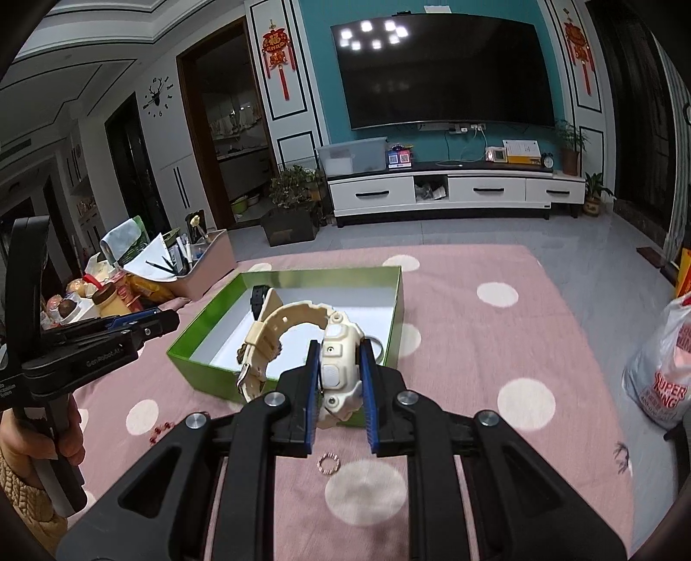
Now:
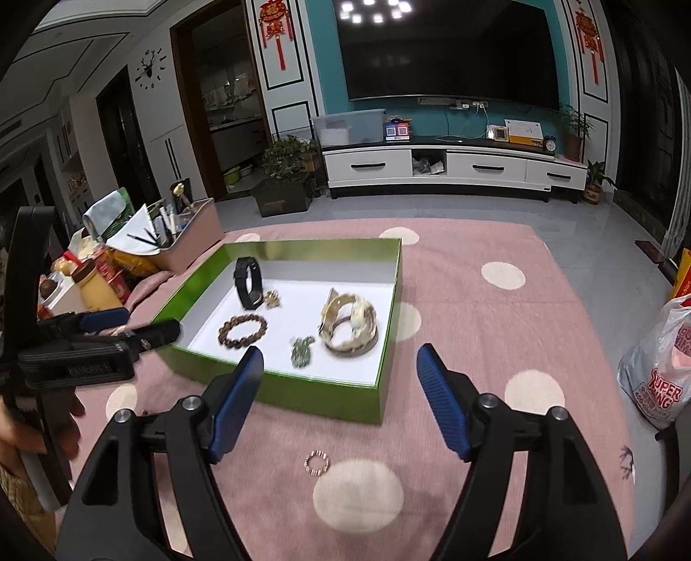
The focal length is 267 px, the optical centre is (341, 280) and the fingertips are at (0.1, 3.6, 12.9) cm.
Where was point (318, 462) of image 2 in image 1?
[330, 463]
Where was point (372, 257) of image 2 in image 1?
[374, 283]
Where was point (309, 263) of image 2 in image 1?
[318, 290]
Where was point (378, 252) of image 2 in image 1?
[380, 279]
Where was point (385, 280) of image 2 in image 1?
[386, 304]
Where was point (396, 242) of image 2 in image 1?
[397, 269]
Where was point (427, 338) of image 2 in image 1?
[426, 353]
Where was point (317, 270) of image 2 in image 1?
[326, 296]
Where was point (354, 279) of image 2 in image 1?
[359, 304]
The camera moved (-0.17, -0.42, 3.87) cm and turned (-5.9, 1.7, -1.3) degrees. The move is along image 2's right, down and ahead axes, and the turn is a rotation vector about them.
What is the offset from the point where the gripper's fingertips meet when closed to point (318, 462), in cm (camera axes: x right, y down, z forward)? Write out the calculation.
Same point in image 1: (330, 463)
Lens distortion: large, but it has little effect on this depth
With the camera's turn undone = (330, 463) rotated by (5.9, -1.7, 1.3) degrees = (319, 425)
Disparity in y = 425 - 462 = -37 px
Pixels from centre = 425 - 280 = 145 px
Depth = (focal length × move down - pixels from centre × move ahead) / disparity = (267 × (-0.42) - 145 × 3.87) / (-37) = (-112.14 - 561.15) / (-37) = -673.29 / (-37) = 18.2 cm
Right of the camera ≈ -1.9 cm
Down from the camera ≈ 15.1 cm
From the fingertips = (right, down, depth) - fingertips = (-1.9, 15.1, 18.2) - (0.1, 3.6, 12.9) = (-2.0, 11.5, 5.3) cm
Between the fingers? no
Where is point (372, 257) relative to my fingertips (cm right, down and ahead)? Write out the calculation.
Same point in image 1: (374, 283)
Lens distortion: small
With the camera's turn undone = (374, 283) rotated by (5.9, -1.7, 1.3) degrees = (366, 256)
Disparity in x = 366 - 372 = -6 px, too small to triangulate
Depth by eye ≈ 34.6 cm
Right of the camera = (x - centre x) × depth / focal length = (372 - 341) × 34.6 / 267 = 4.0 cm
Down from the camera = (y - centre y) × depth / focal length = (257 - 280) × 34.6 / 267 = -3.0 cm
From the fingertips = (right, down, depth) - fingertips = (4.0, -3.0, 34.6) - (0.1, 3.6, 12.9) = (3.9, -6.6, 21.7) cm
Between the fingers? no
